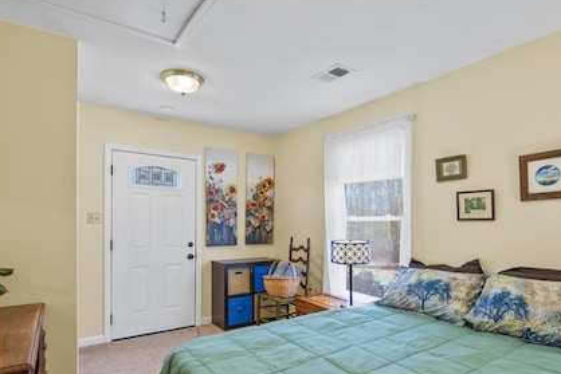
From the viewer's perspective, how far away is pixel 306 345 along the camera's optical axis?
1688mm

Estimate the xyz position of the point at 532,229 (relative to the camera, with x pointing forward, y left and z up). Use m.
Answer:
(2.19, -1.74, -0.31)

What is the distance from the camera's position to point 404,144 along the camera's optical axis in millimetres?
3027

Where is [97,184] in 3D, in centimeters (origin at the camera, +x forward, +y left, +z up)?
(362, 197, 0)

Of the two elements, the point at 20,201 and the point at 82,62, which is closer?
the point at 20,201

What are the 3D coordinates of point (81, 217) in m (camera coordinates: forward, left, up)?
(3.49, 2.09, -0.35)

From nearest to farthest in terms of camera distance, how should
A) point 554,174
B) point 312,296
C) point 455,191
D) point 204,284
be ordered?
point 554,174 < point 455,191 < point 312,296 < point 204,284

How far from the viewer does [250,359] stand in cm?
151

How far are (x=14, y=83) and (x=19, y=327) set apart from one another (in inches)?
60.7

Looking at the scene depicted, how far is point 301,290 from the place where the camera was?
3.95 m

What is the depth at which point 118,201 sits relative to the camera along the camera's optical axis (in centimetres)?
372

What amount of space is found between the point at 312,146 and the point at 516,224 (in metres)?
2.41

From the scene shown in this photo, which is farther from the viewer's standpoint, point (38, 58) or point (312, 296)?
point (312, 296)

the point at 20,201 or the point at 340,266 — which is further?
the point at 340,266

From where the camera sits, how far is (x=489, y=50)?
2.46 meters

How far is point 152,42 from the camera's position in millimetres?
2421

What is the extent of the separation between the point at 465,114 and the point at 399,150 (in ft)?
2.00

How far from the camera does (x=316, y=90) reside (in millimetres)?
3201

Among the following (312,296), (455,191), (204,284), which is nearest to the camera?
(455,191)

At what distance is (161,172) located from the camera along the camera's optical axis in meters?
4.01

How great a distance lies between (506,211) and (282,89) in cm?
212

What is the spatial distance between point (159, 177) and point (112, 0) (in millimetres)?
2246

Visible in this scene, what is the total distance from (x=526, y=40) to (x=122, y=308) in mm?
4373
